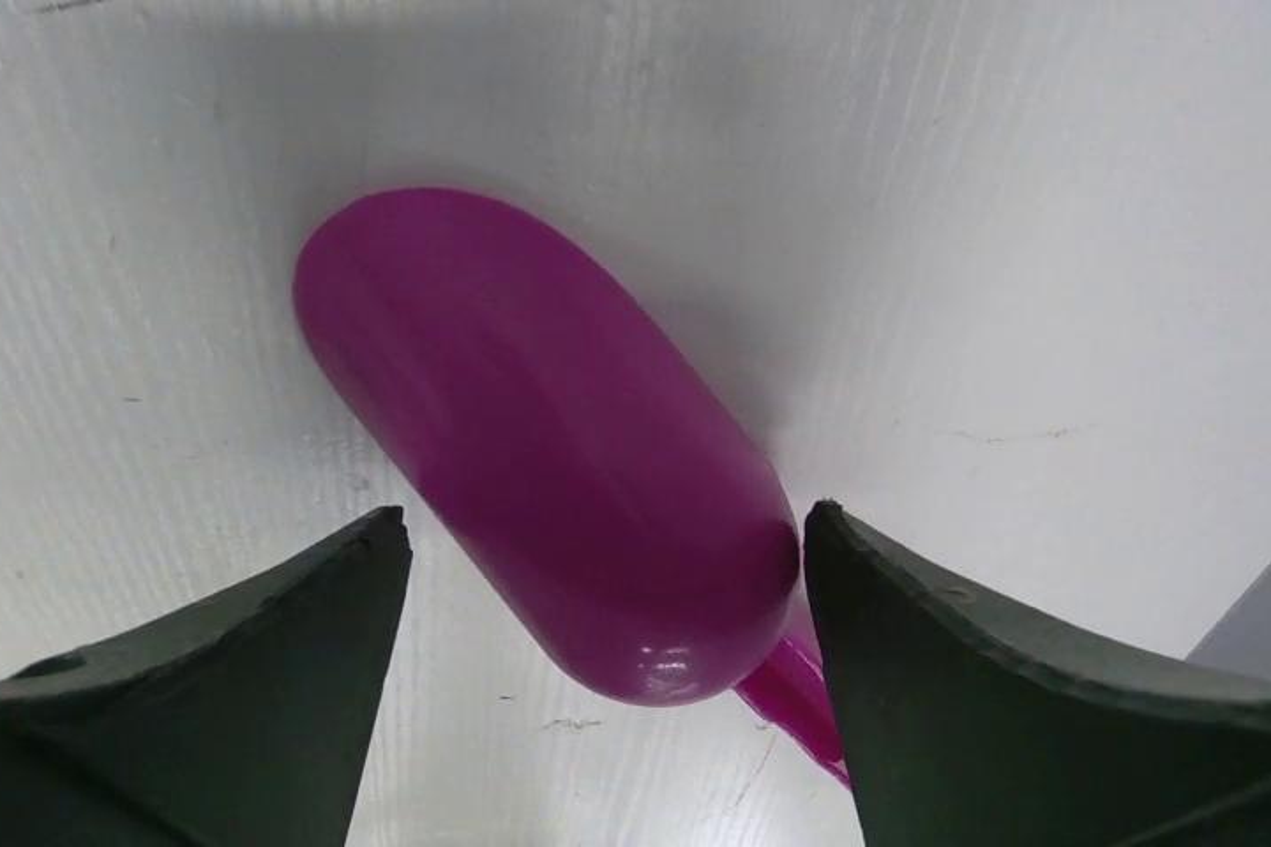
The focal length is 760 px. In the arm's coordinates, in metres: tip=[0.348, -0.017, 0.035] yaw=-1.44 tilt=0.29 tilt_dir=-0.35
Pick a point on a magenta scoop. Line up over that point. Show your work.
Magenta scoop: pixel (533, 404)
Where the gripper would land: (603, 521)
Error right in the picture ≈ -0.012 m
Error up in the picture ≈ 0.036 m
Picture right, in the arm's axes = (cos(yaw), sin(yaw)) = (cos(-1.44), sin(-1.44)) = (0.130, -0.991)
Picture up, in the arm's axes = (-sin(yaw), cos(yaw)) = (0.991, 0.130)
Move = error right × picture right + error up × picture up = -0.012 × (0.130, -0.991) + 0.036 × (0.991, 0.130) = (0.034, 0.017) m
New position = tip + move = (0.348, -0.017) + (0.034, 0.017) = (0.382, 0.000) m
Distance to move = √(0.034² + 0.017²) = 0.038 m
Lined up before moving (within 0.02 m)? 0.038 ≥ 0.02, so no
